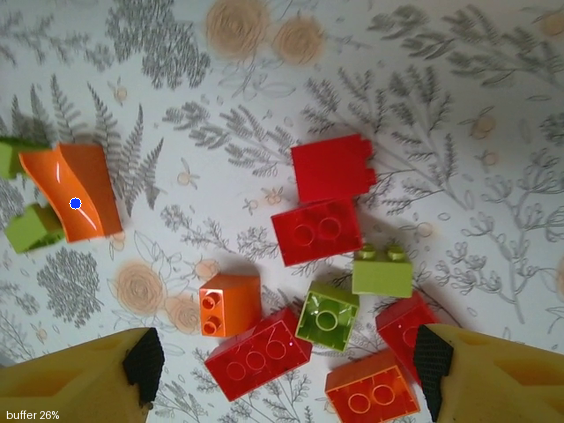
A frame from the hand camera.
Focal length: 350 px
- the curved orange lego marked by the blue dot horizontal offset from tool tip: 141 mm to the left
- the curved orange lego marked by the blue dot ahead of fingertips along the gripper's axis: 142 mm
